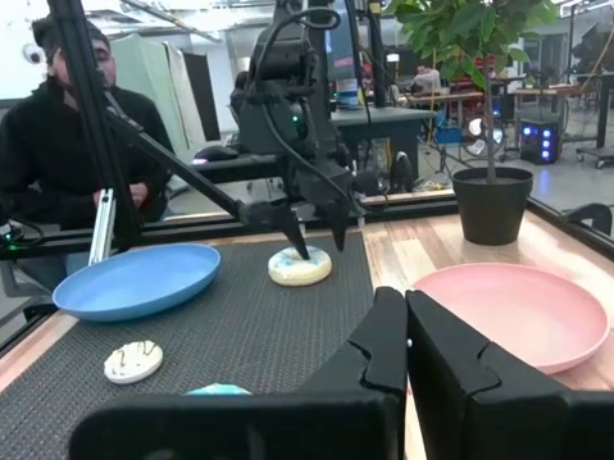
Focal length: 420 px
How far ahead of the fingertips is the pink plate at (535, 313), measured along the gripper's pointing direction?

Measured along the approach axis, the fingertips are short of the pink plate at (535, 313) by 277 mm.

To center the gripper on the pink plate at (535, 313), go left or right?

To bring the tool in line with the pink plate at (535, 313), nudge it right.

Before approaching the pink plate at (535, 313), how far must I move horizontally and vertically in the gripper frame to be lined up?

To line the gripper up with the pink plate at (535, 313) in its own frame, it should move 166 mm to the right and 170 mm down.

